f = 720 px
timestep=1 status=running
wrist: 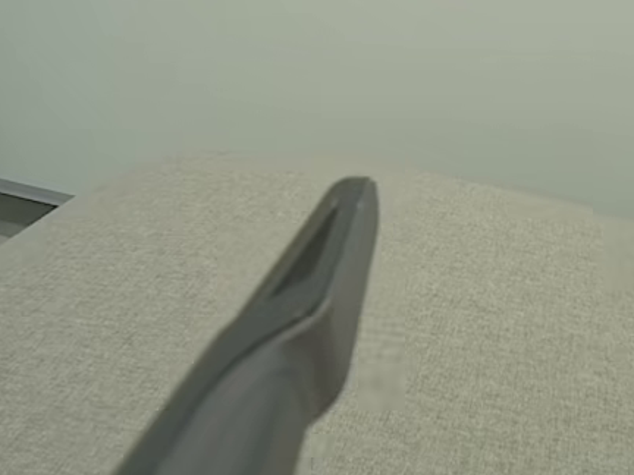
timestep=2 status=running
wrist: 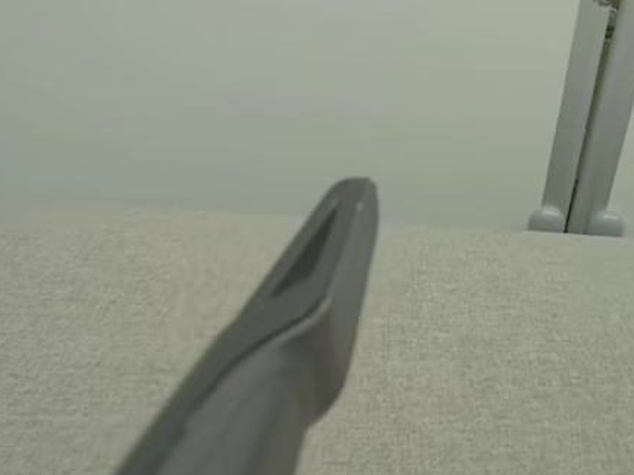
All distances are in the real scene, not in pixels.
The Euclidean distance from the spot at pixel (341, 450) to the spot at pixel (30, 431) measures 11.6 cm.
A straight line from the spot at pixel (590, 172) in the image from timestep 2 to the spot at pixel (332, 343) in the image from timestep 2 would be 71.6 cm long.
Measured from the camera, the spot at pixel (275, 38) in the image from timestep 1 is 81.1 cm away.
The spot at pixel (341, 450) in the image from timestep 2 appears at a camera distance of 29.0 cm.
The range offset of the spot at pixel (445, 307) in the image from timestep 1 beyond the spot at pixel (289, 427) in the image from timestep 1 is 27.6 cm.
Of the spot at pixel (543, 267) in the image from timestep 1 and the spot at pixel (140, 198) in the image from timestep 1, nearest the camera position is the spot at pixel (543, 267) in the image from timestep 1.
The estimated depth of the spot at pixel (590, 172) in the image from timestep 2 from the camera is 73.7 cm.
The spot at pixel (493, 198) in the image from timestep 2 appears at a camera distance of 76.1 cm.
